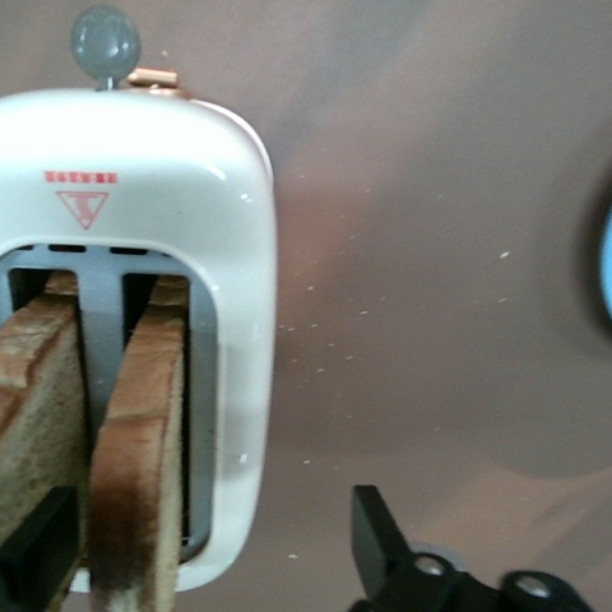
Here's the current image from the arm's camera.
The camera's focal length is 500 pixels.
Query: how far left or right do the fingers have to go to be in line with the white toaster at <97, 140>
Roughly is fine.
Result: Left by 4 cm
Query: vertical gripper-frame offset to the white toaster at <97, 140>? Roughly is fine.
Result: Up by 12 cm
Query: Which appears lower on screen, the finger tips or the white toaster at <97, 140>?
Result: The finger tips
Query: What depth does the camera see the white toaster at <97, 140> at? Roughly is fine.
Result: 16 cm
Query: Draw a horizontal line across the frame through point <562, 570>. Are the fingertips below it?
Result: No
